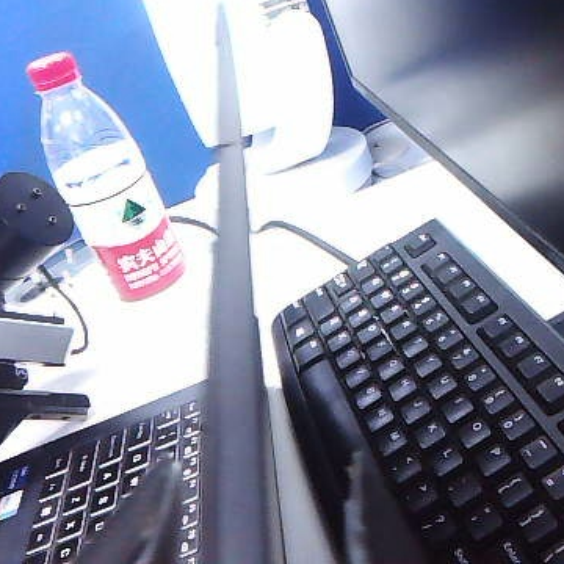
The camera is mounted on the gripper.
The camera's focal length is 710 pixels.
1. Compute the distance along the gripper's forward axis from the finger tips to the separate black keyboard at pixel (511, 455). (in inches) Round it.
6 inches.
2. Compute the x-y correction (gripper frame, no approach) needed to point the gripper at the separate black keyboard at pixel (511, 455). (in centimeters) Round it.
9 centimeters to the right; 19 centimeters down.
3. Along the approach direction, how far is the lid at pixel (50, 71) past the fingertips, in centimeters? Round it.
39 centimeters.
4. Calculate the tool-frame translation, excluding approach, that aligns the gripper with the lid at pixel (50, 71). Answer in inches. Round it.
7 inches to the left; 4 inches down.
